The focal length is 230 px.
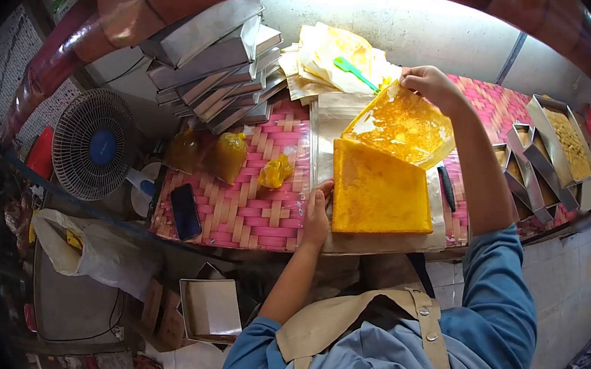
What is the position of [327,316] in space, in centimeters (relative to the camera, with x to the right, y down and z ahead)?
(4.3, 19.6, 29.3)

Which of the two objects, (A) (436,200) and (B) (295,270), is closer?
(B) (295,270)

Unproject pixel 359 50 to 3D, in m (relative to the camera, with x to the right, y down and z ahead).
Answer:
(0.202, -0.436, 0.628)

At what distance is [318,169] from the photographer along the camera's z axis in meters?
0.545

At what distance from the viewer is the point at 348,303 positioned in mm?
316

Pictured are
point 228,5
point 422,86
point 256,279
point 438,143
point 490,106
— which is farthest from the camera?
point 256,279

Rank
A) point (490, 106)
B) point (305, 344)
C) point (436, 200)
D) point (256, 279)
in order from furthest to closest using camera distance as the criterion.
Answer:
1. point (256, 279)
2. point (490, 106)
3. point (436, 200)
4. point (305, 344)

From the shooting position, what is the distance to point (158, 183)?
0.613 metres

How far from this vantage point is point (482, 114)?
547 mm

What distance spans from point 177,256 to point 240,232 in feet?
2.837

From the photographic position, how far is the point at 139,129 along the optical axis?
1.373 metres

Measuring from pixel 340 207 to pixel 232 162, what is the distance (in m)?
0.287

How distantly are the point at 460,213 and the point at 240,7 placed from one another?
66.3 cm

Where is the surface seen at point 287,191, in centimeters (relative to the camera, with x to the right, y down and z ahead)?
(-1.8, 1.6, 53.9)

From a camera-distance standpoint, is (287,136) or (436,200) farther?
(287,136)

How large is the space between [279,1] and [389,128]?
0.544 m

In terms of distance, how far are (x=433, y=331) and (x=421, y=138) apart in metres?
0.345

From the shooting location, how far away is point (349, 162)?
1.646 feet

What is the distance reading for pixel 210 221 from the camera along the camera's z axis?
21.22 inches

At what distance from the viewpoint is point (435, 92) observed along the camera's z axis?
0.881 ft

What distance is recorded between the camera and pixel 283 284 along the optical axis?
1.302 feet

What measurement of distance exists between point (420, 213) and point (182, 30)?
0.586 m

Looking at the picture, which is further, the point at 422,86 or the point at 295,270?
the point at 295,270
